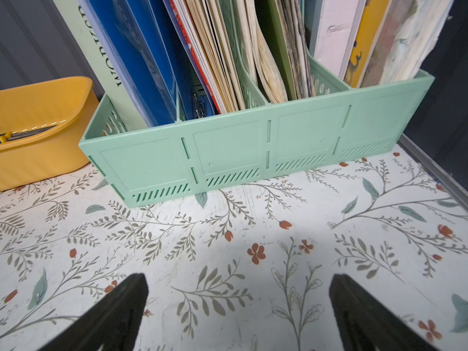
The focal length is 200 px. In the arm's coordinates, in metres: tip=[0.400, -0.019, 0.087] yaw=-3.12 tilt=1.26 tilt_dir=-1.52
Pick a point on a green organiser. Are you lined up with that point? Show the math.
Green organiser: pixel (160, 163)
Where the gripper would land if it went straight down: (247, 321)
Offset right in the image: about -0.086 m
Offset up in the image: about 0.115 m
Image right, in the arm's axes = (cos(yaw), sin(yaw)) = (cos(-3.12), sin(-3.12)) = (-1.000, -0.022)
Image up, in the arm's axes = (-sin(yaw), cos(yaw)) = (0.022, -1.000)
Move = offset right * image right + offset up * image up = -0.086 * (-1.000, -0.022) + 0.115 * (0.022, -1.000) = (0.089, -0.113) m
New position = tip + move = (0.400, -0.019) + (0.089, -0.113) = (0.489, -0.132) m
Length of the move = sqrt(0.089^2 + (-0.113)^2) = 0.144 m
Lined up (within 0.02 m)? 0.144 >= 0.02, so no
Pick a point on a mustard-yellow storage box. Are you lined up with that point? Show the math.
Mustard-yellow storage box: pixel (58, 103)
Where the gripper would land if it went straight down: (247, 321)
Offset right in the image: about -0.335 m
Offset up in the image: about 0.296 m
Image right, in the arm's axes = (cos(yaw), sin(yaw)) = (cos(-3.12), sin(-3.12)) = (-1.000, -0.022)
Image up, in the arm's axes = (-sin(yaw), cos(yaw)) = (0.022, -1.000)
Move = offset right * image right + offset up * image up = -0.335 * (-1.000, -0.022) + 0.296 * (0.022, -1.000) = (0.342, -0.289) m
New position = tip + move = (0.400, -0.019) + (0.342, -0.289) = (0.742, -0.308) m
Length of the move = sqrt(0.342^2 + (-0.289)^2) = 0.448 m
Lined up (within 0.02 m)? 0.448 >= 0.02, so no
